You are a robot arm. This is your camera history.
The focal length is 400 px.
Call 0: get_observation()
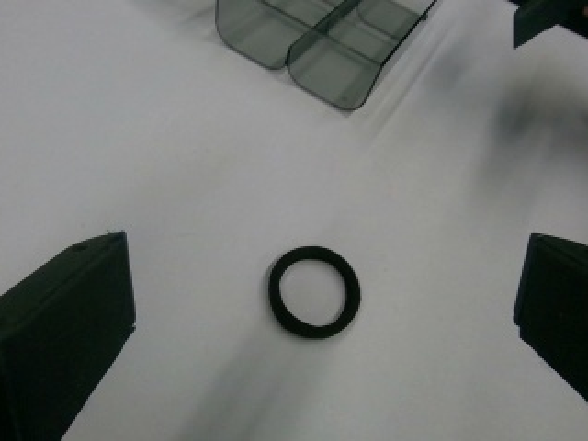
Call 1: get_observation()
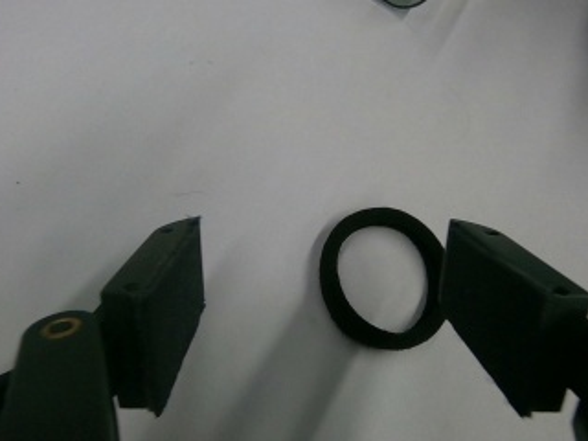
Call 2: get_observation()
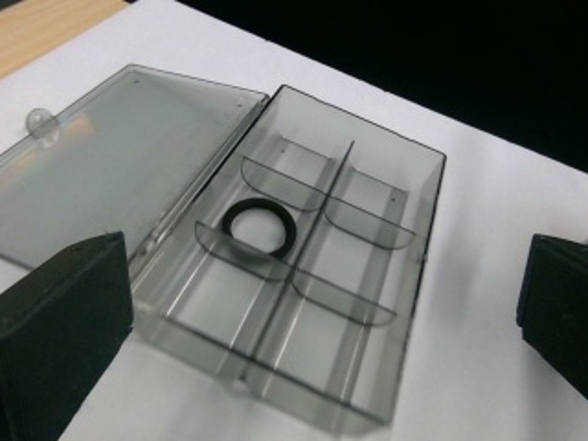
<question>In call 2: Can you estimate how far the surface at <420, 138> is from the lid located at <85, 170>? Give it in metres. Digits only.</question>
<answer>0.26</answer>
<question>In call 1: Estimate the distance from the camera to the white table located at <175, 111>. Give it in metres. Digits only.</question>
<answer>0.15</answer>
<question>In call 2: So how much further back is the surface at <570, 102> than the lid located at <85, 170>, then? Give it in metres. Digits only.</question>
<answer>0.17</answer>
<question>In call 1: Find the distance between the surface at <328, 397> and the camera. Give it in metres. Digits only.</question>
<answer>0.12</answer>
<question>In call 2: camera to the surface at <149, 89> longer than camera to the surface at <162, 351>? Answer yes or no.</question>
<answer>Yes.</answer>
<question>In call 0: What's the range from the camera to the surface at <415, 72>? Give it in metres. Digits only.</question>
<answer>0.33</answer>
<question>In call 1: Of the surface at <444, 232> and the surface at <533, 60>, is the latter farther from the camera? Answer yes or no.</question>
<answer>Yes.</answer>
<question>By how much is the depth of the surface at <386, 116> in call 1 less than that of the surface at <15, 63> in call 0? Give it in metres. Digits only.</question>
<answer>0.07</answer>
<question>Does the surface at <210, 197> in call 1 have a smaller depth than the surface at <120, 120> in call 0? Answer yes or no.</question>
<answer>Yes.</answer>
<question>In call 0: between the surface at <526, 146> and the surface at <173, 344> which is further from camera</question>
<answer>surface at <526, 146></answer>
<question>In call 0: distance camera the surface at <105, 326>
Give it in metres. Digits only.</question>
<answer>0.08</answer>
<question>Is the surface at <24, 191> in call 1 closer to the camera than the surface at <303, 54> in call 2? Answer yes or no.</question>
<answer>Yes.</answer>
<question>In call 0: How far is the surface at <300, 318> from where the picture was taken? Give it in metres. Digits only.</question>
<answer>0.20</answer>
